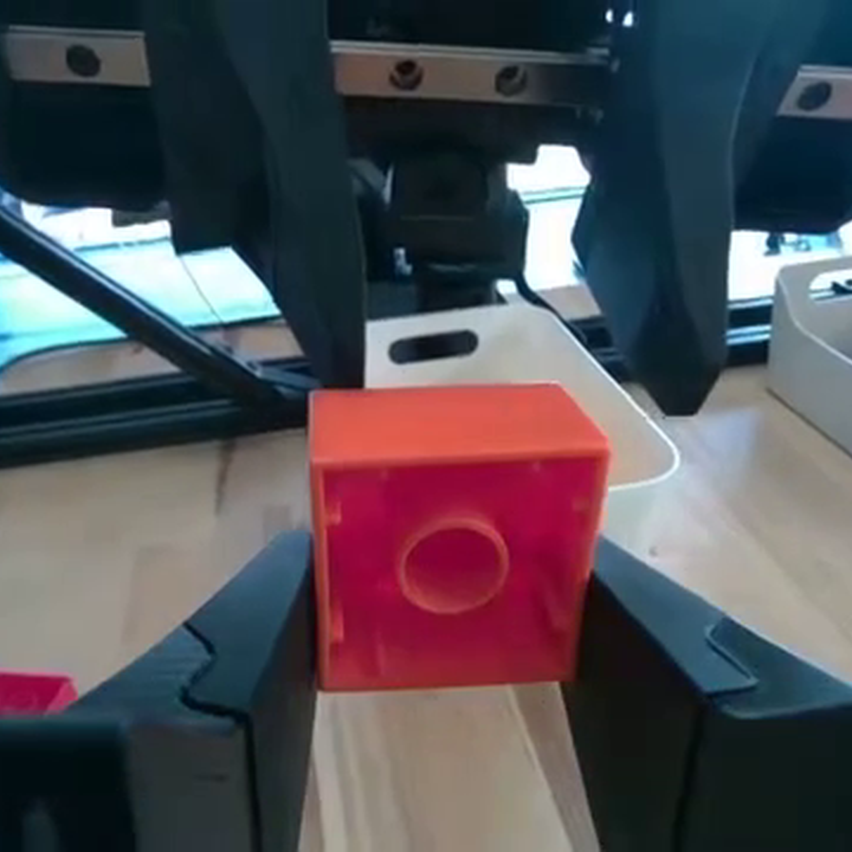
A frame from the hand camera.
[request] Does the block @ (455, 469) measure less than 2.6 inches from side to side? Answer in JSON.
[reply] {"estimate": true}
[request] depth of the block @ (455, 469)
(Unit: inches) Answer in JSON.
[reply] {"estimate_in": 3}
